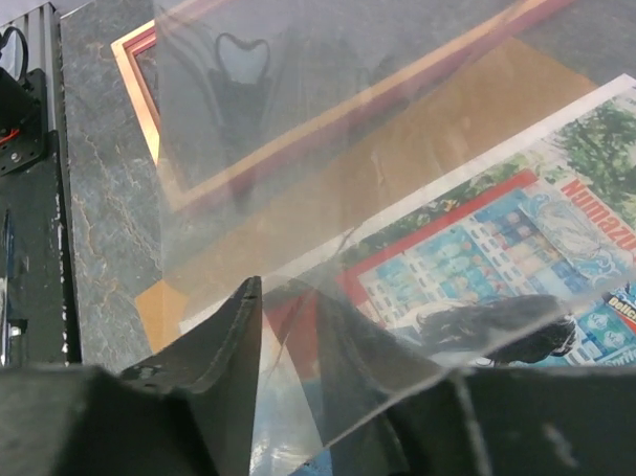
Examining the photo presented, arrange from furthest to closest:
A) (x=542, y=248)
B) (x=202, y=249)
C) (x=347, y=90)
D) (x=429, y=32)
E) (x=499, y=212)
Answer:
(x=429, y=32)
(x=347, y=90)
(x=202, y=249)
(x=499, y=212)
(x=542, y=248)

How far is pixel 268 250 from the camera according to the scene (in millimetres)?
370

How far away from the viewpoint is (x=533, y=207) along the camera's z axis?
32.0cm

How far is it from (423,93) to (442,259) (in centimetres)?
16.3

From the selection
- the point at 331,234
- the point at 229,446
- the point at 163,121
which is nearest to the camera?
the point at 229,446

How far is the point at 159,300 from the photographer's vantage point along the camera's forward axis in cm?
38.3

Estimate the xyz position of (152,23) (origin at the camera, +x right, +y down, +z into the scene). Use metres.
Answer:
(-0.225, -0.292, 0.598)

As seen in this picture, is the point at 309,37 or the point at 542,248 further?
the point at 309,37

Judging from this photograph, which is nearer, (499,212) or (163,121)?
(499,212)

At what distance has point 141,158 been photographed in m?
0.487

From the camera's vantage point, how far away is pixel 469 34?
0.435m

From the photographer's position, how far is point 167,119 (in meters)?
0.502

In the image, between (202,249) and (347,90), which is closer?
(202,249)

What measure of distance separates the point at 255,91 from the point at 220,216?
163 mm

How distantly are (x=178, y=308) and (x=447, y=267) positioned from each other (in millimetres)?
216

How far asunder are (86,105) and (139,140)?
0.435 ft

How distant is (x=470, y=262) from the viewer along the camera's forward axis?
12.44 inches

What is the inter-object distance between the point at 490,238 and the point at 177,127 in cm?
34.5

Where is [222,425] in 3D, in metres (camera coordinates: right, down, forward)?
(-0.015, 0.029, 0.070)

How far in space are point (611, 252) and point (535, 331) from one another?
0.070 m

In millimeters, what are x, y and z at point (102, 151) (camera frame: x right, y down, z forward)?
(-251, -101, 511)

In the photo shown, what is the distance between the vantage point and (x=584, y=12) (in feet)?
1.430

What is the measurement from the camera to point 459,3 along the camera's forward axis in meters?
0.485
